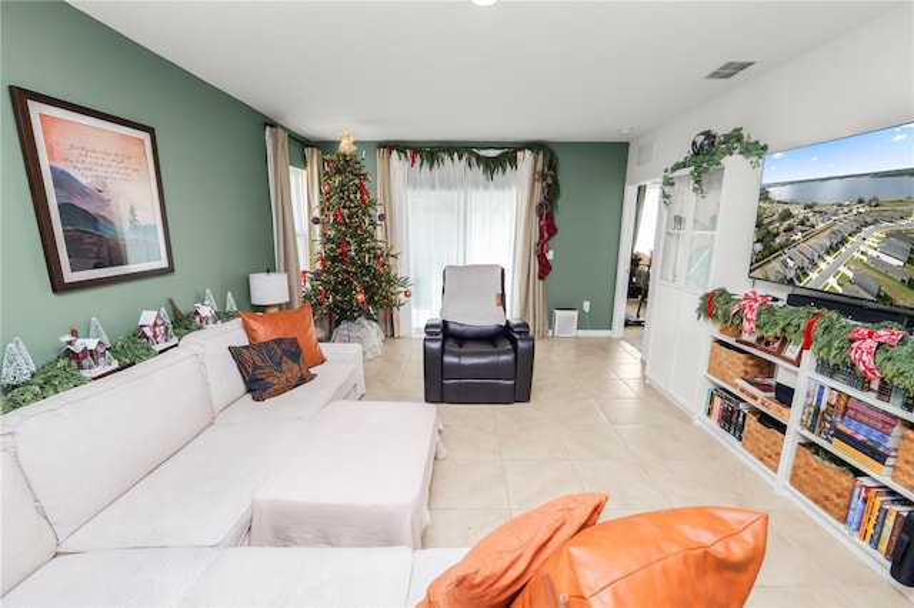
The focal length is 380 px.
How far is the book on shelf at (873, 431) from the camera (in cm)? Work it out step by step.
Opposite edges: (837, 423), (900, 438)
Actual size ≈ 28.0 cm
Apparent size = √((900 − 837)² + (438 − 423)²) = 65 px
Distance from the camera = focal length × actual size ÷ apparent size = 380 × 28.0 ÷ 65 = 163.7 cm
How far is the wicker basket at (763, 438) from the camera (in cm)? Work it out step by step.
Opposite edges: (748, 412), (776, 472)
Actual size ≈ 38.8 cm
Apparent size = √((776 − 748)² + (472 − 412)²) = 66 px
Distance from the camera = focal length × actual size ÷ apparent size = 380 × 38.8 ÷ 66 = 223.4 cm
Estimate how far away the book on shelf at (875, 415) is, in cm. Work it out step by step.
Opposite edges: (846, 406), (899, 427)
Actual size ≈ 24.7 cm
Apparent size = √((899 − 846)² + (427 − 406)²) = 57 px
Distance from the camera = focal length × actual size ÷ apparent size = 380 × 24.7 ÷ 57 = 164.7 cm
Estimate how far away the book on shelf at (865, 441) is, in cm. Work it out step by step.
Opposite edges: (834, 427), (895, 456)
Actual size ≈ 29.4 cm
Apparent size = √((895 − 834)² + (456 − 427)²) = 68 px
Distance from the camera = focal length × actual size ÷ apparent size = 380 × 29.4 ÷ 68 = 164.3 cm
